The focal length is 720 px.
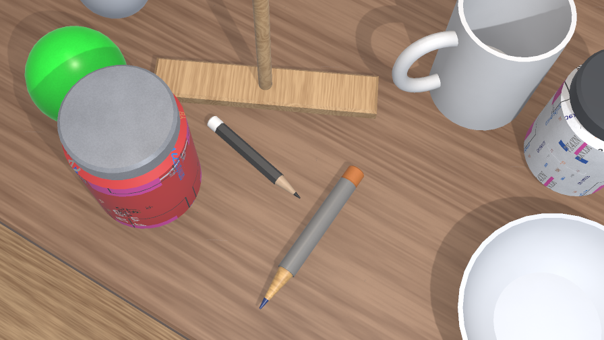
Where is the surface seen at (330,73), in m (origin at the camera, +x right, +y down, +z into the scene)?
(0.020, -0.069, 0.517)

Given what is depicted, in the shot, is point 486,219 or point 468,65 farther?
point 486,219

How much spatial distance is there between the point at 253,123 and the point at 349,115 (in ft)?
0.226

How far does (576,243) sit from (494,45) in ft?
0.521

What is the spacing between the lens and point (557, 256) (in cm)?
47.3

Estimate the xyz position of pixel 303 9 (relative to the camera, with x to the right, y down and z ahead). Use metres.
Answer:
(0.001, -0.122, 0.550)

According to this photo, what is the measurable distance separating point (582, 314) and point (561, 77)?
17.4 cm

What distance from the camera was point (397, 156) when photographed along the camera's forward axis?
1.666ft

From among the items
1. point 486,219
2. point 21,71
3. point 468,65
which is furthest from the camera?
point 21,71

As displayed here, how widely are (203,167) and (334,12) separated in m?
0.157

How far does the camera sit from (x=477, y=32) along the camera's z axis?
52.3 cm

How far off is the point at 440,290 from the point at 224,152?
174 mm

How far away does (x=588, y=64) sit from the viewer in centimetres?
42.4

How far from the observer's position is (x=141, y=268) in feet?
1.561

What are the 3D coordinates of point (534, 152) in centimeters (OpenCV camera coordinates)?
(15.6, -1.2, 48.6)

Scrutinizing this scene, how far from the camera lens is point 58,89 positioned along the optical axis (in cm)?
45.7

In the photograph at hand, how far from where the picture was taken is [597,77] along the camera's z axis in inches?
16.55

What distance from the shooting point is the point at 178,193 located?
450mm

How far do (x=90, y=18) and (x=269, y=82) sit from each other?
151mm

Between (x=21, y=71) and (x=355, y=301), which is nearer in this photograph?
(x=355, y=301)

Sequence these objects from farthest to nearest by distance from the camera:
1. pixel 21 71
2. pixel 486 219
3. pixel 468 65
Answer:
pixel 21 71, pixel 486 219, pixel 468 65

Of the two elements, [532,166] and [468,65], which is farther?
[532,166]

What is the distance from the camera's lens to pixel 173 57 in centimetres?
53.3
